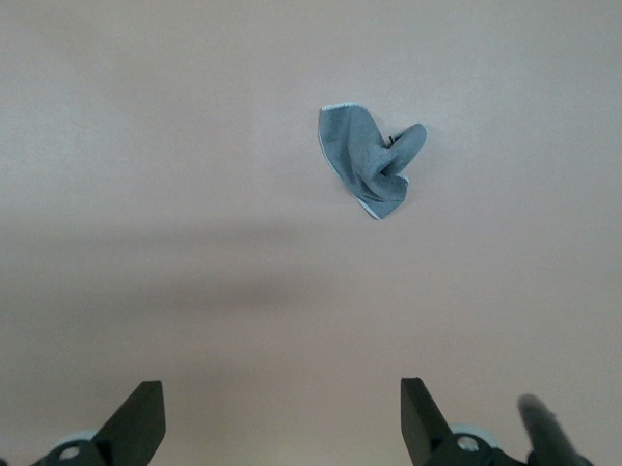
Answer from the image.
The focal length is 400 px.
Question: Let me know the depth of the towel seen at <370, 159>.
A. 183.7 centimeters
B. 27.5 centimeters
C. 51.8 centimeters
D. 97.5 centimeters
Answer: C

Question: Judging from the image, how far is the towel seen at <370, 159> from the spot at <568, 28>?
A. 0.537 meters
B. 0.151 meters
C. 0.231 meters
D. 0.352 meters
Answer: D

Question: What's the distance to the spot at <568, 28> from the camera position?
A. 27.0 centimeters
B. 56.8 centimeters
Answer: B

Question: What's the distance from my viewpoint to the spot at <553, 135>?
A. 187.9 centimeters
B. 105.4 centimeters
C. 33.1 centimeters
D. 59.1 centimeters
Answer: D

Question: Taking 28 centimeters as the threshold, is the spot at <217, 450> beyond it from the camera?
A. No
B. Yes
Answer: B

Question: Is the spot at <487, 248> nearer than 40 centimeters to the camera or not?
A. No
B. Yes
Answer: A

